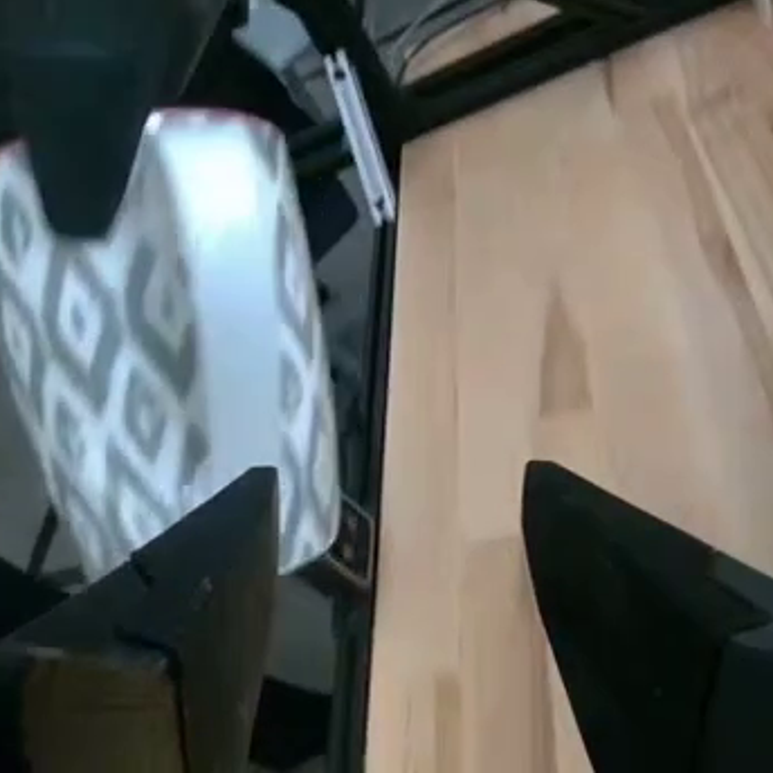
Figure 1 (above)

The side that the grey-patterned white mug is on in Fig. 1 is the left.
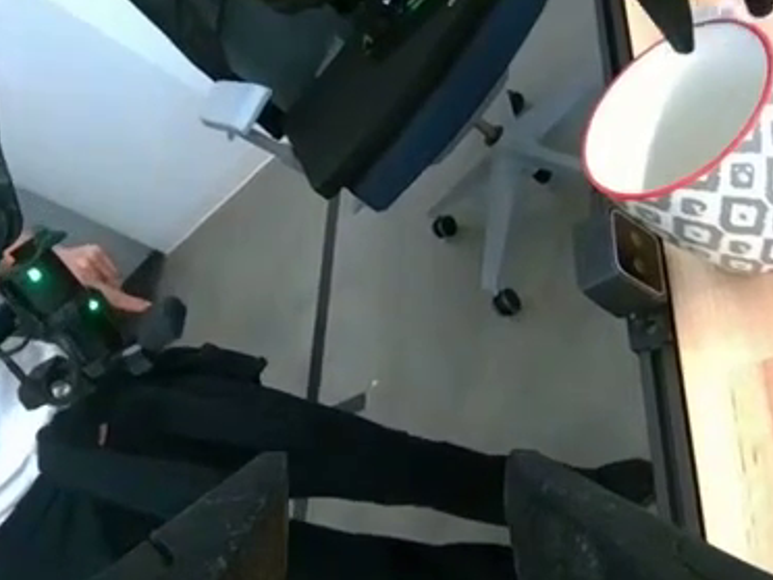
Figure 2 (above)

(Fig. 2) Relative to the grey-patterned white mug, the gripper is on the left.
